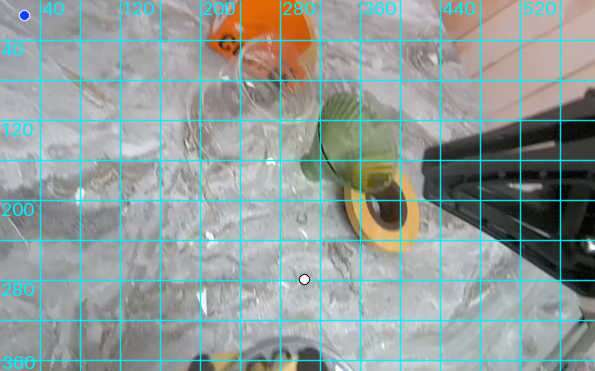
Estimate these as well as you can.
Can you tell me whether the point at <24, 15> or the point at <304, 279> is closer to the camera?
The point at <24, 15>
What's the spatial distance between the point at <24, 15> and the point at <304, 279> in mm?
347 mm
